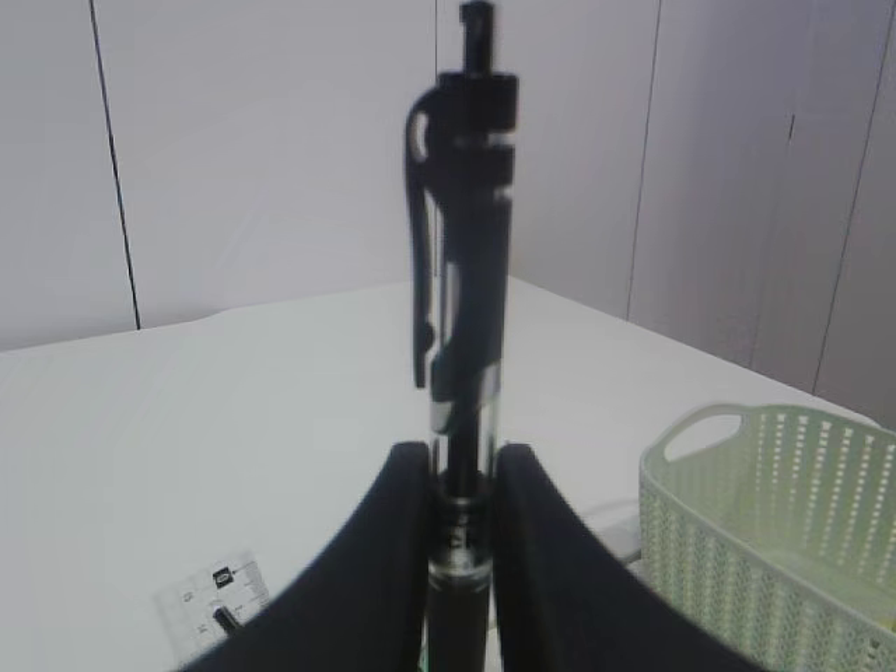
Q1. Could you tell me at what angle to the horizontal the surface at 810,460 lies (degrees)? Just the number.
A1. 82

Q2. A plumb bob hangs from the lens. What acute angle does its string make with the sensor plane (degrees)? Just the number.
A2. 21

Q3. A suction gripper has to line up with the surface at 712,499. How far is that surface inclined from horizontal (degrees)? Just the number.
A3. 81

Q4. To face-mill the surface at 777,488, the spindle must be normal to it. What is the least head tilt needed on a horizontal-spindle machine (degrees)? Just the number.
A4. 13

